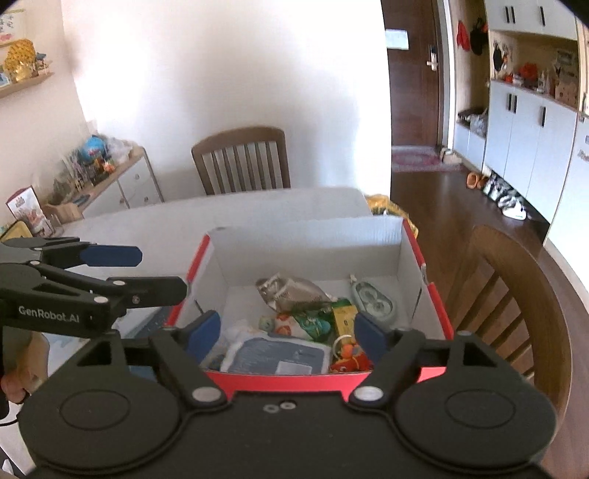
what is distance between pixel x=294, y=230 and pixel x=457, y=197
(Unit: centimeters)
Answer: 211.0
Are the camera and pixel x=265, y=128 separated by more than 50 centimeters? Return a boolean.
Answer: True
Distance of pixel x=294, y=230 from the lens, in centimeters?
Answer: 37.2
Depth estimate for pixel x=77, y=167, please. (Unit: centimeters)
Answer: 104.0
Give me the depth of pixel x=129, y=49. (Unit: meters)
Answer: 0.920
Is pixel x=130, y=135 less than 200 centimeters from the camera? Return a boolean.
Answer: True
